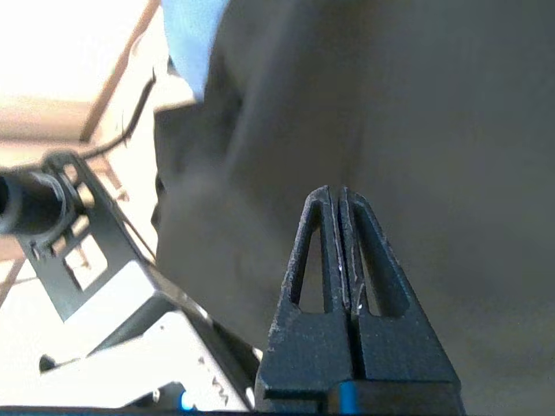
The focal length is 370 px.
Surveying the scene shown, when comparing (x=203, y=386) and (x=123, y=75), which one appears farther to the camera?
(x=123, y=75)

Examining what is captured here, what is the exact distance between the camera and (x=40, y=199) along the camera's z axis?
523 millimetres

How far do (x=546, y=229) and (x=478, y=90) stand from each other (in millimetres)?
85

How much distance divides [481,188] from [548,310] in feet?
0.252

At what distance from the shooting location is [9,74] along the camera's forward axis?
1489mm

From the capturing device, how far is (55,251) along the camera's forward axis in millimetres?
575

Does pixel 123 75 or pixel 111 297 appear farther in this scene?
pixel 123 75

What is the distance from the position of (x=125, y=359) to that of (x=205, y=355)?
0.368ft

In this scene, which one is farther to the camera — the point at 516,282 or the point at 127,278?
the point at 127,278

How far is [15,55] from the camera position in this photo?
1.441 metres

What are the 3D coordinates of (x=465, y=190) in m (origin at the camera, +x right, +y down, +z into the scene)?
(0.111, -0.010, 0.211)

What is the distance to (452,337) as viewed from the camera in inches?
8.60

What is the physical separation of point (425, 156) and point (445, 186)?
22mm

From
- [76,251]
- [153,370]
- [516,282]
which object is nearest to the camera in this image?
[516,282]

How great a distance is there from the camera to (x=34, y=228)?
529mm

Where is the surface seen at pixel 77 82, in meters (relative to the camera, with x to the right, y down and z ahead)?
(-0.861, -0.544, 1.644)

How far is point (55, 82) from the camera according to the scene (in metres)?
1.599

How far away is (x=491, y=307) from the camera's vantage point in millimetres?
211

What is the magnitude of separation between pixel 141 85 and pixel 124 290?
1303 millimetres

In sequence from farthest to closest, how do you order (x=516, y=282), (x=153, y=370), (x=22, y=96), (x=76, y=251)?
(x=22, y=96)
(x=76, y=251)
(x=153, y=370)
(x=516, y=282)

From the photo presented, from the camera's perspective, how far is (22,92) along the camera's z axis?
1.568m

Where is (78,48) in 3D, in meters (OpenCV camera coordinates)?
(-0.796, -0.643, 1.527)

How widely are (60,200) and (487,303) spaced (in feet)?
1.832
